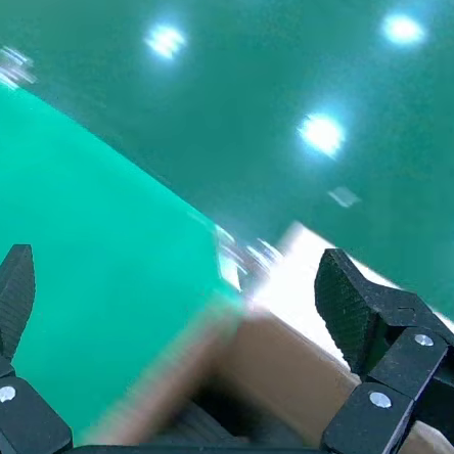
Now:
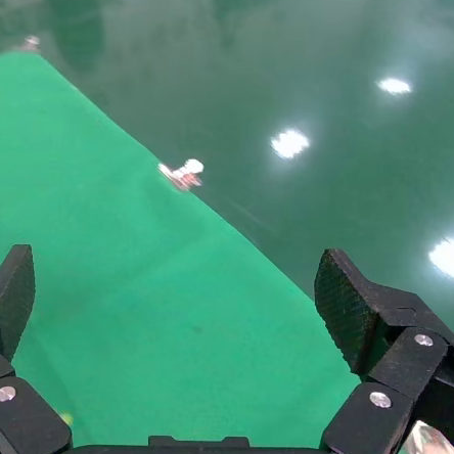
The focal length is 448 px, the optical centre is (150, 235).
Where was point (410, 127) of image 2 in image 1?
out of view
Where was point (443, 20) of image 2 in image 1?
out of view
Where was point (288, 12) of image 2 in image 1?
out of view
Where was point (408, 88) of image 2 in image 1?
out of view
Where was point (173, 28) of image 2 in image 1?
out of view
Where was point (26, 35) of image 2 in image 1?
out of view
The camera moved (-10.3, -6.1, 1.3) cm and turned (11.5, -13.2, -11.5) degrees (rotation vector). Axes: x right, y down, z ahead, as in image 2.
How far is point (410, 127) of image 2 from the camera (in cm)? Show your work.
Same point in image 1: out of view, so can't triangulate
Estimated depth ≈ 77.5 cm
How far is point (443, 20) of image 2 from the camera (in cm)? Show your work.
Same point in image 1: out of view, so can't triangulate
Estimated depth ≈ 94.7 cm
